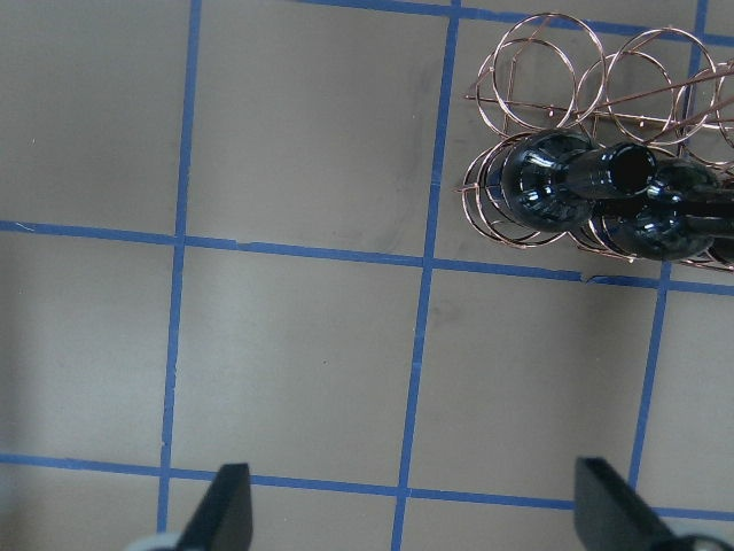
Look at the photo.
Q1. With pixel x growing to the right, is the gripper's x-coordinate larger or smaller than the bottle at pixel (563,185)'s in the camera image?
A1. smaller

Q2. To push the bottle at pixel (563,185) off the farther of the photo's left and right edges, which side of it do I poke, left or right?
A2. right

